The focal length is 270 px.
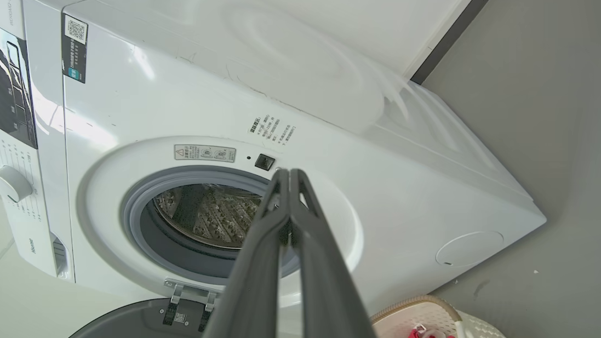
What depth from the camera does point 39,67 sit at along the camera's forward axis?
0.838 ft

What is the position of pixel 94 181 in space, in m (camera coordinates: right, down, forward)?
(-0.302, 0.018, 0.374)

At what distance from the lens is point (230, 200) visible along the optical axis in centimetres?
82.4

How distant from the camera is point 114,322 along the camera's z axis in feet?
1.642

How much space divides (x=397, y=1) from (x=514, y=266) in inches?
27.30

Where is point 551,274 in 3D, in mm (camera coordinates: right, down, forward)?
(399, 169, 435)

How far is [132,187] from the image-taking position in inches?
15.37

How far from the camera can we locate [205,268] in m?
0.578

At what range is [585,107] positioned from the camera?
45.9 cm

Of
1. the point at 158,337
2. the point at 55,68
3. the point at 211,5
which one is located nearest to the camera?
the point at 55,68

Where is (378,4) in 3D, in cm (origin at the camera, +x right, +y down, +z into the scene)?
(21.6, -45.9, 74.3)

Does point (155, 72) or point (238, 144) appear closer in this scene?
point (155, 72)

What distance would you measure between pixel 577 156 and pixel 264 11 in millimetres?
645

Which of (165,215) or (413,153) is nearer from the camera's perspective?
(413,153)

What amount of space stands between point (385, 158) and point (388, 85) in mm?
329

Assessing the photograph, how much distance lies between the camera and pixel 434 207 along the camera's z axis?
402mm

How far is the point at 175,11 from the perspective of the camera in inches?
13.21

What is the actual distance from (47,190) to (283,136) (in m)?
0.369

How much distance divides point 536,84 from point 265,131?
0.589 meters

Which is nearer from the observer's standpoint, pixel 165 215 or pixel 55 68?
pixel 55 68

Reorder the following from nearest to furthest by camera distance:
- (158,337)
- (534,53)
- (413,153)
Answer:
(413,153), (158,337), (534,53)

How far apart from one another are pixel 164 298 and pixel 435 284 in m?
0.565

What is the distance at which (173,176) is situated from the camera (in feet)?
1.232
